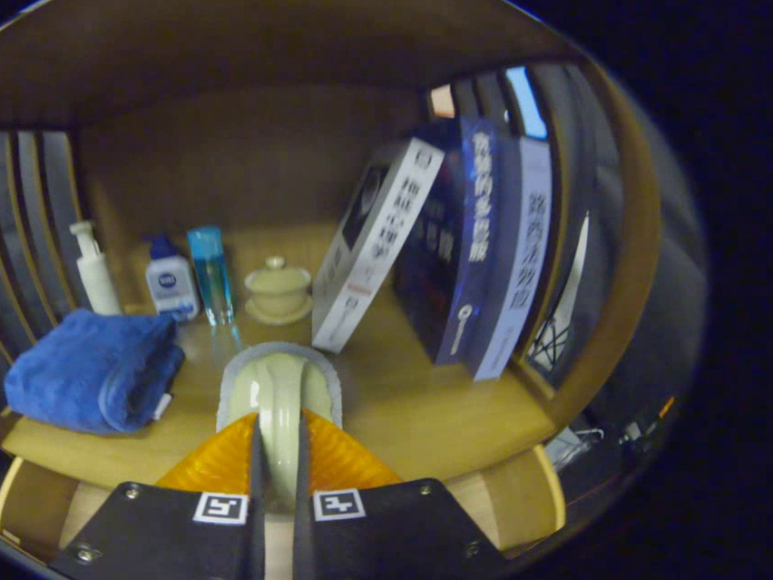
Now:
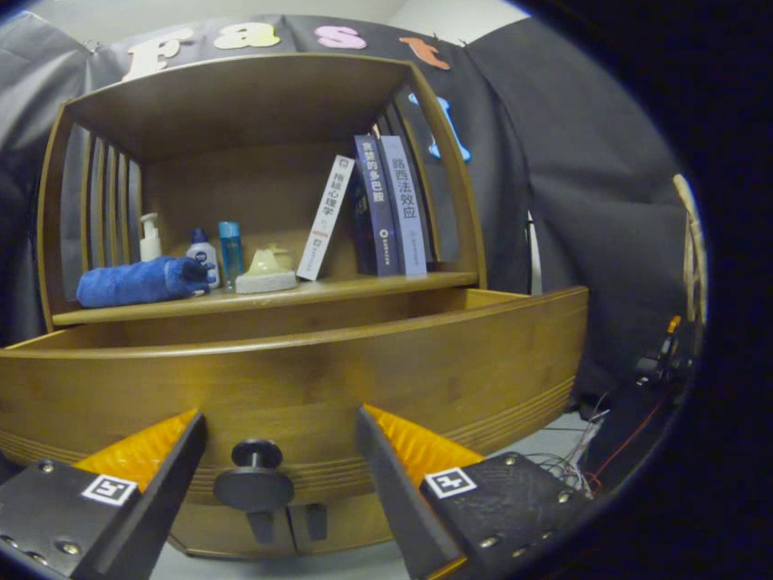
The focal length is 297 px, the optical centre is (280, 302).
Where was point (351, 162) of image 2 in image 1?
[438, 159]
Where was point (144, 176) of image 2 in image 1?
[76, 148]
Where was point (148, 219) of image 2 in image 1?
[82, 230]
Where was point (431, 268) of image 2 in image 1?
[510, 367]
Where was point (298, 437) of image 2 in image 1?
out of view
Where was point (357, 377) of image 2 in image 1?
out of view
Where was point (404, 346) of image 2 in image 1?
out of view
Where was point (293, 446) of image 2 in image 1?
out of view
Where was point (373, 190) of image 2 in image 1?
[473, 236]
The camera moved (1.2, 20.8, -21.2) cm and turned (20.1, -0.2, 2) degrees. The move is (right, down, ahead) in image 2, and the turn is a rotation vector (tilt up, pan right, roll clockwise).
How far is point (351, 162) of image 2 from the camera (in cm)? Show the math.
In image 1: (438, 159)
Lens distortion: too large to triangulate
Depth by eye ≈ 45.3 cm
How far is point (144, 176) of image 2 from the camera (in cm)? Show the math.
In image 1: (76, 148)
Lens distortion: too large to triangulate
Depth by eye ≈ 61.4 cm
